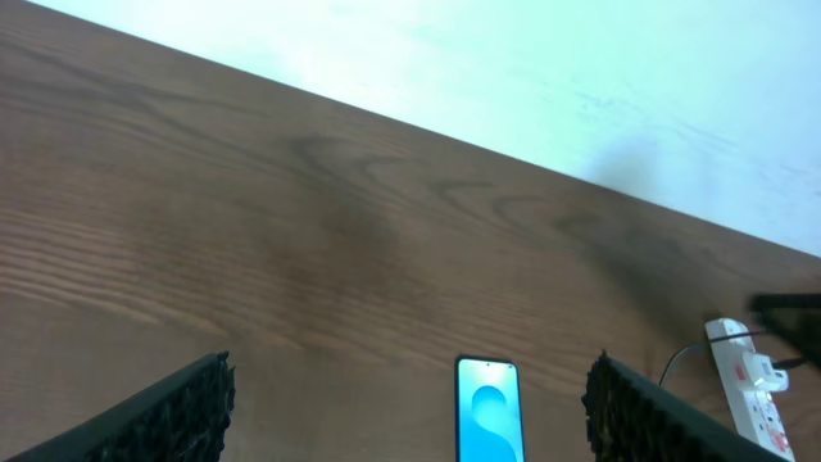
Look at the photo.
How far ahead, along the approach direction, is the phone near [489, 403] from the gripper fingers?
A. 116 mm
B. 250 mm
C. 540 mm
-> B
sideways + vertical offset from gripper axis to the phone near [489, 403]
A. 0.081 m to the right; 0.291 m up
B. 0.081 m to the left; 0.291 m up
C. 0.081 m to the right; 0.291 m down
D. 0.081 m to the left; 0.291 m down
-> C
